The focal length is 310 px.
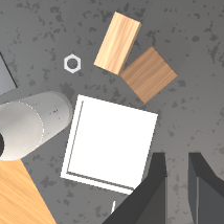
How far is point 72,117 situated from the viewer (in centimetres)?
38.9

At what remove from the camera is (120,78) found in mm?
372

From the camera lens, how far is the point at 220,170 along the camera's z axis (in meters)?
0.371

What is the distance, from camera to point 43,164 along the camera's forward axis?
405 mm

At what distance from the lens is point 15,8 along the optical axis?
378 millimetres

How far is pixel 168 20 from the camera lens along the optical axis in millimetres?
351

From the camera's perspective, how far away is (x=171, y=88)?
1.193ft

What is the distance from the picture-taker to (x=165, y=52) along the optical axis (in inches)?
14.09

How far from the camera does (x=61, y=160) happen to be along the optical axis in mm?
401
